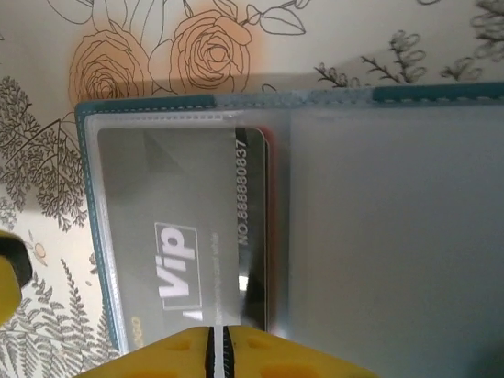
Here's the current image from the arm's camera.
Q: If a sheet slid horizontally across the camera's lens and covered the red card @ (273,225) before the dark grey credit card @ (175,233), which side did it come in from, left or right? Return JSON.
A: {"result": "right"}
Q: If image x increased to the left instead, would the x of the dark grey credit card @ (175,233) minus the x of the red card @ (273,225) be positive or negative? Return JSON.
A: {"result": "positive"}
